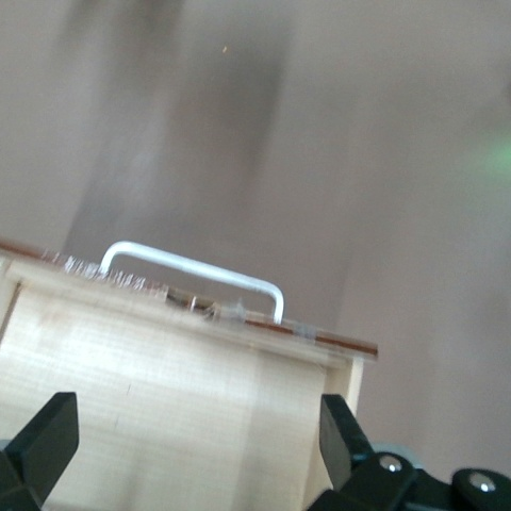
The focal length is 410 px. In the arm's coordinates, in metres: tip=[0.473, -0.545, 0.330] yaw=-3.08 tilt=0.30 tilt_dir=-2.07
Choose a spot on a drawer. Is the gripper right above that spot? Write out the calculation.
Drawer: pixel (147, 373)
Where the gripper would land: (177, 367)
Gap right in the picture ≈ -0.026 m
Gap up in the picture ≈ -0.004 m
Picture right, in the arm's axes = (cos(yaw), sin(yaw)) = (cos(-3.08), sin(-3.08)) = (-0.998, -0.062)
Picture up, in the arm's axes = (-sin(yaw), cos(yaw)) = (0.062, -0.998)
Move = gap right * picture right + gap up * picture up = -0.026 * (-0.998, -0.062) + (-0.004) * (0.062, -0.998) = (0.026, 0.006) m
New position = tip + move = (0.473, -0.545) + (0.026, 0.006) = (0.499, -0.539) m
Distance to move = sqrt(0.026^2 + 0.006^2) = 0.027 m
Lined up (within 0.02 m)? 0.027 >= 0.02, so no
